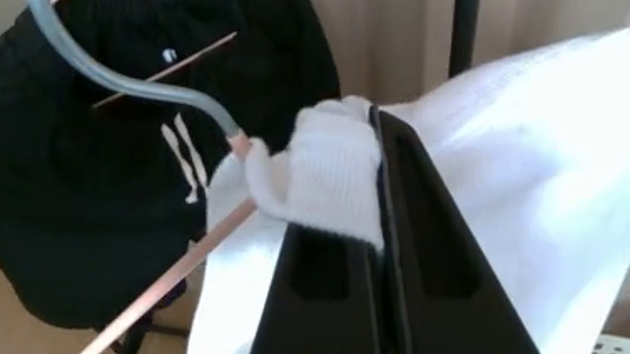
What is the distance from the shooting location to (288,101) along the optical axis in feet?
2.364

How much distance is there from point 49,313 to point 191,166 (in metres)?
0.268

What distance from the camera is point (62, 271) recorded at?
0.639m

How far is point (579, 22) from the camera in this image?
0.698m

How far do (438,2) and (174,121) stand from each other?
371mm

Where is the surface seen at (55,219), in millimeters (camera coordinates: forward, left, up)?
(577, 271, -44)

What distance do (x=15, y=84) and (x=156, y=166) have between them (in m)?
0.159

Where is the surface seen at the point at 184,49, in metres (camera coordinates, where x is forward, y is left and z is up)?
(0.615, 0.147, 0.146)

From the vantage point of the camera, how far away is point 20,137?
1.730 ft

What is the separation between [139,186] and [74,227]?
0.081m

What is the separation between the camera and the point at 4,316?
142.4cm

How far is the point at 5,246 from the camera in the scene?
589mm

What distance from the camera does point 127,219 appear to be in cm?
62.5

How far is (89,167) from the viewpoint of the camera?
0.562m

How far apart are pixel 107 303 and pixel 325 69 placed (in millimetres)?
412

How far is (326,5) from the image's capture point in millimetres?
764

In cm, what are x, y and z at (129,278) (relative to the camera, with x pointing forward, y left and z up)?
(70.6, 23.6, -12.8)

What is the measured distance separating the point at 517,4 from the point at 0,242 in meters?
0.679
